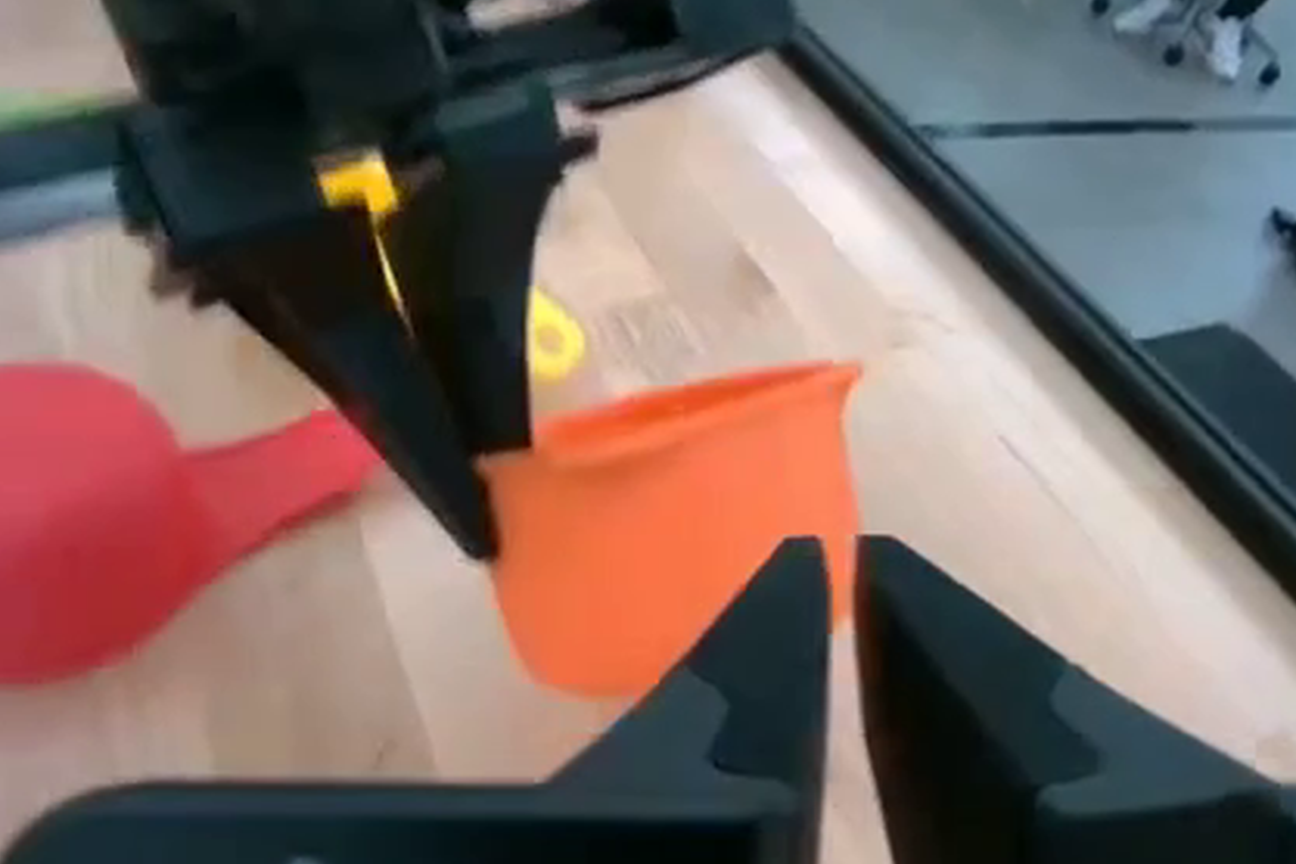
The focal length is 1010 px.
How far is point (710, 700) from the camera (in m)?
0.068
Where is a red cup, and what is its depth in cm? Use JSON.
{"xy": [38, 526], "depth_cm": 22.5}
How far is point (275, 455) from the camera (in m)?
0.295
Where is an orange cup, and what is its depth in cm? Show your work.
Position in the image: (666, 480)
Opposite edges: (496, 571), (853, 503)
Size in pixels = √((853 − 496)² + (571 − 503)²) = 363 px
Physical size ≈ 7.0 cm
Distance from the camera = focal length × physical size / size in pixels = 1010 × 7.0 / 363 = 19.5 cm
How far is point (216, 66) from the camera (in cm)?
15.6
